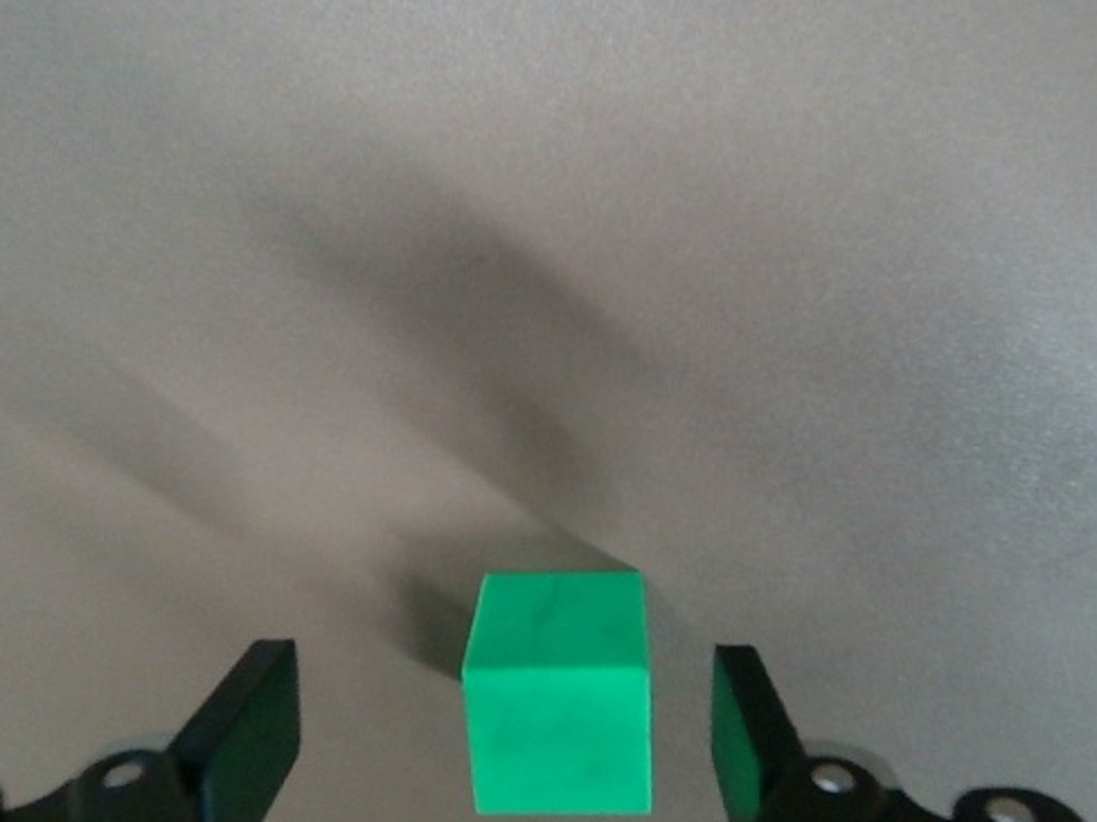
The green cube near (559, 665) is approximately 31 mm in width.
